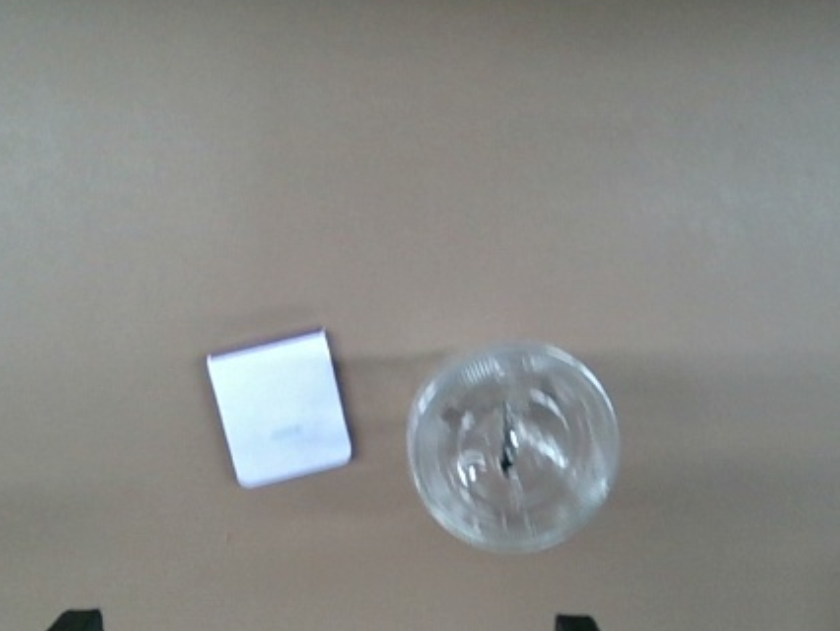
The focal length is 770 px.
### To make space for a caption beside the phone, away from the cup, should the image be padded on the right or left edge?
left

### If the phone were moved halfway toward the cup, would it then be right of the cup in the camera's view?
no

